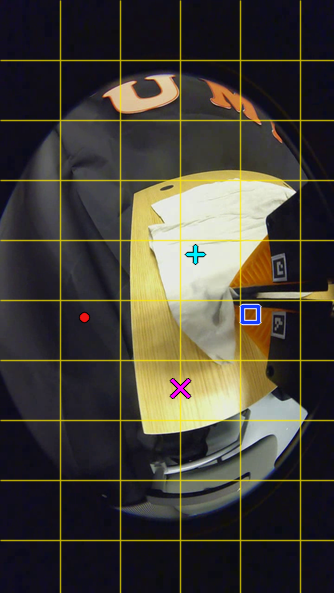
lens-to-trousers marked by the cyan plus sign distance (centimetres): 20
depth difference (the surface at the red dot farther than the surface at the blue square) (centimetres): 35
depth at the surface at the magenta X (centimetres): 12
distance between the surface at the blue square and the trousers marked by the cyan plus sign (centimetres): 13
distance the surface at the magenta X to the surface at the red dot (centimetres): 48
